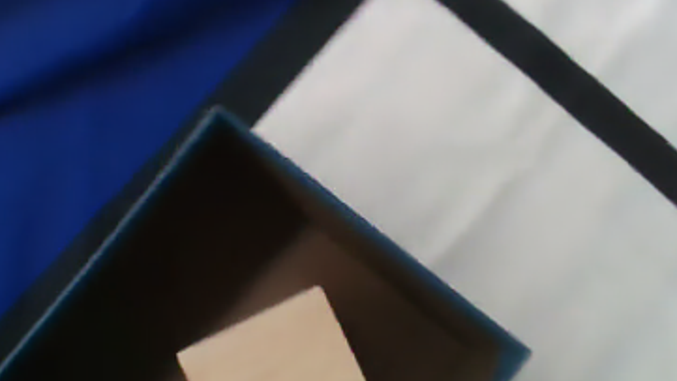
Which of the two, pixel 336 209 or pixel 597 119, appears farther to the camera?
pixel 597 119

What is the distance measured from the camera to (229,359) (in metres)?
0.309

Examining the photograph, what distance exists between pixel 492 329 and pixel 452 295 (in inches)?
0.74

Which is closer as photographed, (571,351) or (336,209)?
(336,209)

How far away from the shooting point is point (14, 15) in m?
0.368

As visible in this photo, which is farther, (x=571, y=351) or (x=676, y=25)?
(x=676, y=25)

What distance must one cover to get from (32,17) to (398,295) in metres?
0.204

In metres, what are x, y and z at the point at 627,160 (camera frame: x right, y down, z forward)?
(0.130, -0.013, 0.406)

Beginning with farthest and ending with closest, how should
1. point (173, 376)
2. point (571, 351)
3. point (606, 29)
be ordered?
1. point (606, 29)
2. point (571, 351)
3. point (173, 376)

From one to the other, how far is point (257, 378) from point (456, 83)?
0.170 m

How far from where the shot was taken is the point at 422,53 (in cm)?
40.0

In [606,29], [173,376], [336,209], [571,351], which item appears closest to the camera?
[336,209]

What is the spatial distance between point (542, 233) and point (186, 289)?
0.533ft

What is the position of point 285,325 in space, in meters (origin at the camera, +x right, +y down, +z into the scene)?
(-0.019, 0.050, 0.314)

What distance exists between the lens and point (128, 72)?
14.84 inches

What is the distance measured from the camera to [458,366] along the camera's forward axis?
0.369 meters

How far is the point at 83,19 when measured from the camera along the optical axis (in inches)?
14.66

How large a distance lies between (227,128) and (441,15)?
0.134 m

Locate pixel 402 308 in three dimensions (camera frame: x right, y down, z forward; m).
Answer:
(0.028, 0.052, 0.378)

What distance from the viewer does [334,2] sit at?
39.7cm

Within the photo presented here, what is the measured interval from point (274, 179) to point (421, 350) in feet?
0.328

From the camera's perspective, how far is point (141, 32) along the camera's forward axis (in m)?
0.377

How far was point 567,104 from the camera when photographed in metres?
0.406
